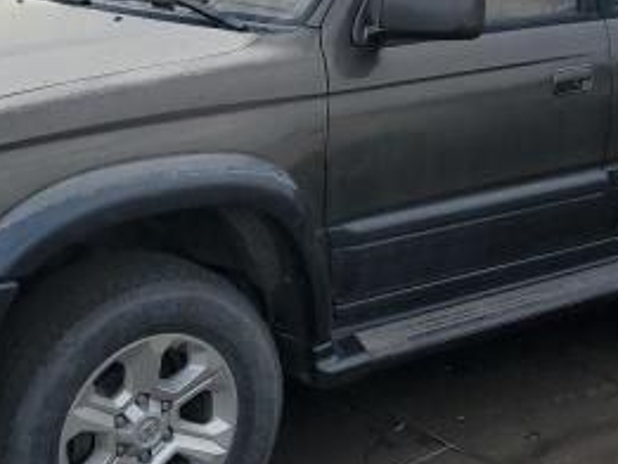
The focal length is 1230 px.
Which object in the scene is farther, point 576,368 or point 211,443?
point 576,368

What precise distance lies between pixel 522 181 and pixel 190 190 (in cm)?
128

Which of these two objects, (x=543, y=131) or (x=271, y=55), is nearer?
(x=271, y=55)

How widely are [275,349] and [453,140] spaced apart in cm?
82

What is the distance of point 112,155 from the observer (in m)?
2.95

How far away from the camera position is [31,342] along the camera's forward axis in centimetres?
289

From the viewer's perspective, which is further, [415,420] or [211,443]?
[415,420]

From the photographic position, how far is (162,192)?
2997 mm

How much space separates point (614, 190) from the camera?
416 cm

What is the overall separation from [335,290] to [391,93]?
58 centimetres

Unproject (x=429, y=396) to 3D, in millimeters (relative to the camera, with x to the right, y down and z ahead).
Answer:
(424, 579, 4397)

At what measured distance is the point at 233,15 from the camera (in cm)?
351

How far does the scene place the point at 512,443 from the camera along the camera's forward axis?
406 cm

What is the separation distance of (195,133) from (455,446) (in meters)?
1.53

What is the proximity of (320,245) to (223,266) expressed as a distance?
27cm

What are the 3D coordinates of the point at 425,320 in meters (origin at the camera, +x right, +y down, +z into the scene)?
(0.35, 0.26, 3.72)

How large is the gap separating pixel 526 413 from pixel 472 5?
1.64 meters

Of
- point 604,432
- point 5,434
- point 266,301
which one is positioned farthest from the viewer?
point 604,432

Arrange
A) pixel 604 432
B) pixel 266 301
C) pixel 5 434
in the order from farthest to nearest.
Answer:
pixel 604 432 > pixel 266 301 > pixel 5 434

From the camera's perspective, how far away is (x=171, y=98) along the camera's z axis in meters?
3.06

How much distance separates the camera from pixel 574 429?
418 cm

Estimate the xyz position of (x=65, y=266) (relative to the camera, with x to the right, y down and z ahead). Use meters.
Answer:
(-0.61, 0.09, 3.06)

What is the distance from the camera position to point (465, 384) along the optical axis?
450cm
